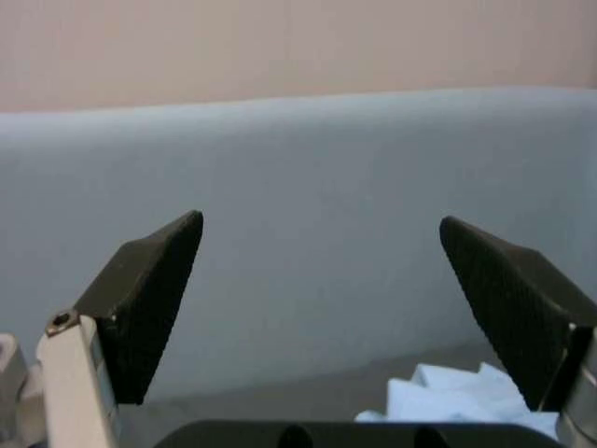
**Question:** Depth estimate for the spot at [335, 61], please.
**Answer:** roughly 61.4 centimeters

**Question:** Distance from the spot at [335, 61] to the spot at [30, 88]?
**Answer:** roughly 56.8 centimeters

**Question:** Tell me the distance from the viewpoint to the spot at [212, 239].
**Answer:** roughly 51.2 centimeters

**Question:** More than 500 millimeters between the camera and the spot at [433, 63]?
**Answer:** yes

